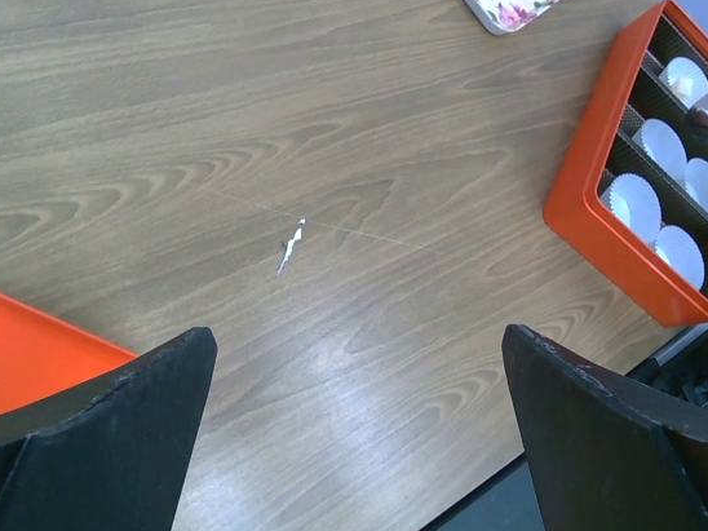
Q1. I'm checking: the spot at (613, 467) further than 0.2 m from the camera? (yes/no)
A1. no

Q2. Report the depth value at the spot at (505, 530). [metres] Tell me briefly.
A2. Maybe 0.385 m.

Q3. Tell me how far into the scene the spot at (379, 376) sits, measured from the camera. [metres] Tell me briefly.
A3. Depth: 0.376 m.

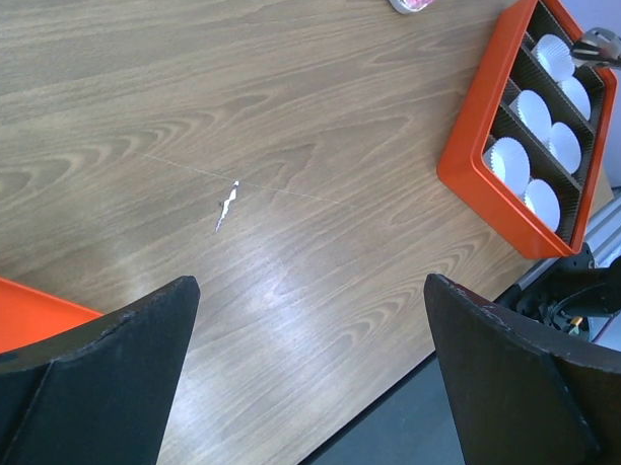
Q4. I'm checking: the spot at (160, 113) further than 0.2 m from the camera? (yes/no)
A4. yes

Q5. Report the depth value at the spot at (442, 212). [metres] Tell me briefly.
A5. Maybe 0.459 m.

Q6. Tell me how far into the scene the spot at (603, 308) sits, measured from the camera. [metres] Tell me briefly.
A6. Depth: 0.463 m.

